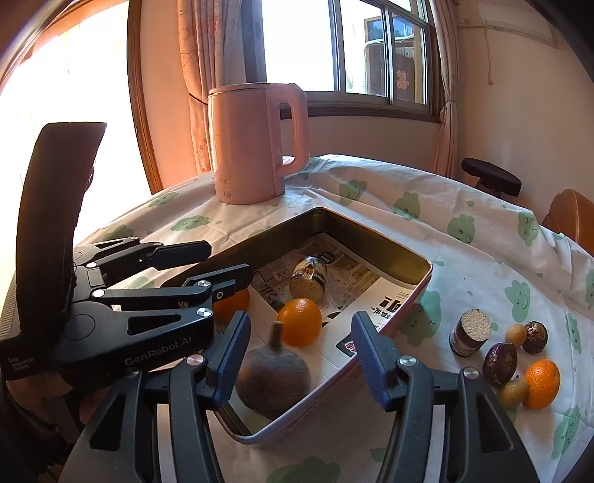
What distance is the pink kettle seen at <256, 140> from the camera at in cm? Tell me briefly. That's 34 centimetres.
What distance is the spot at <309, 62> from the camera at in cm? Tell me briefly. That's 98 centimetres.
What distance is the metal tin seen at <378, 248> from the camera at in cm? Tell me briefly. That's 22 centimetres.
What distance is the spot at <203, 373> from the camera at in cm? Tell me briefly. That's 7 centimetres.
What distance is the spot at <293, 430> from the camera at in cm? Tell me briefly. That's 12 centimetres.
